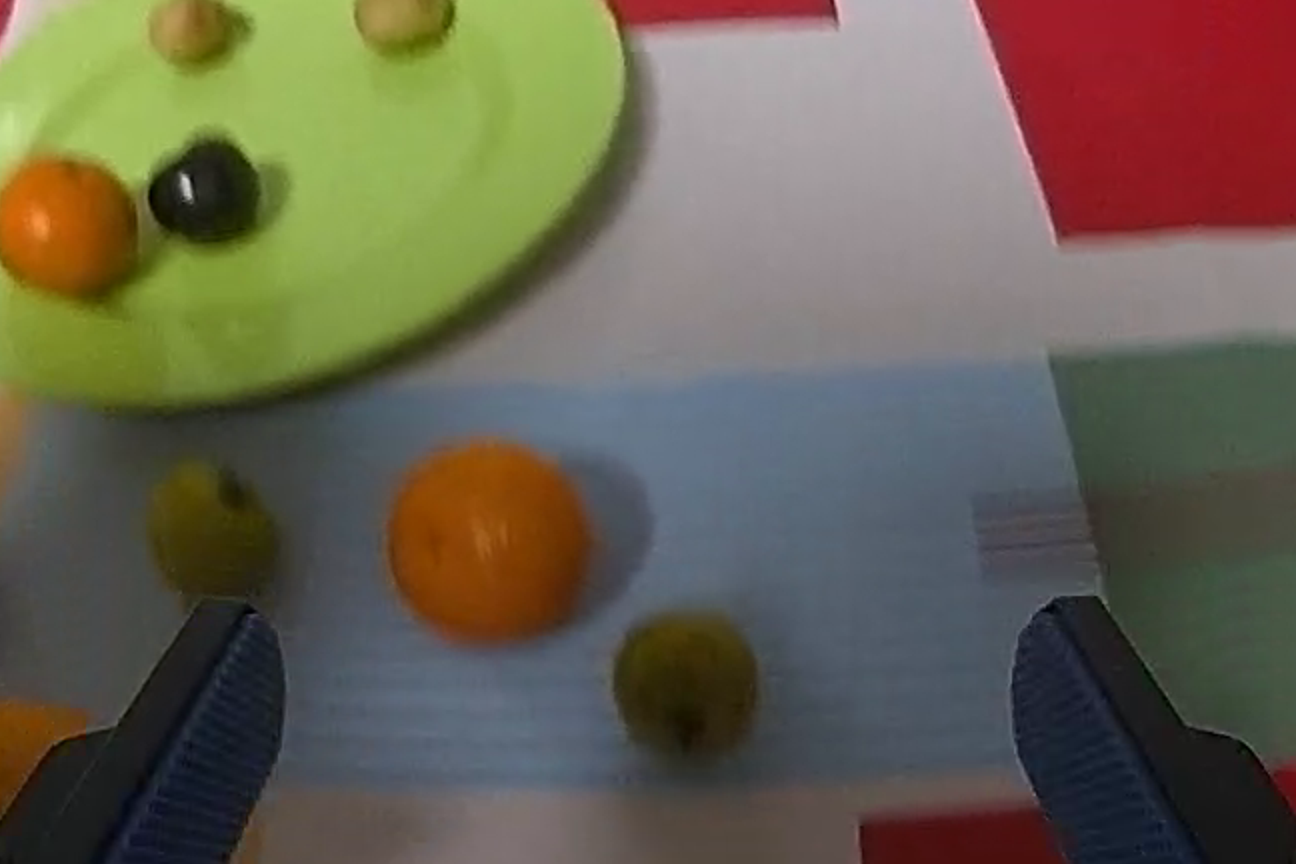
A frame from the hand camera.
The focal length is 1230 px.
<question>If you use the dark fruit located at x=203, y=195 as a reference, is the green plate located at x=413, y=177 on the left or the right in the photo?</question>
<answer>right</answer>
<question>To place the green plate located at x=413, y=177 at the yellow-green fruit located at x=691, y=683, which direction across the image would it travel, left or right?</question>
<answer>right</answer>
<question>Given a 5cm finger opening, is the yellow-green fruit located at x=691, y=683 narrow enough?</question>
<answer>Yes.</answer>
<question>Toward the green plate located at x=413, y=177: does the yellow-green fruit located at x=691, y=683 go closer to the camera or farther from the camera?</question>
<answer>farther</answer>
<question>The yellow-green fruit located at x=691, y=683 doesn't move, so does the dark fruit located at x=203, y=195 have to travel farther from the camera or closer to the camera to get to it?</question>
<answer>closer</answer>
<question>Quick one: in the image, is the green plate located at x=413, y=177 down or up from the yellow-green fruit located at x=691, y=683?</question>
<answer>up</answer>
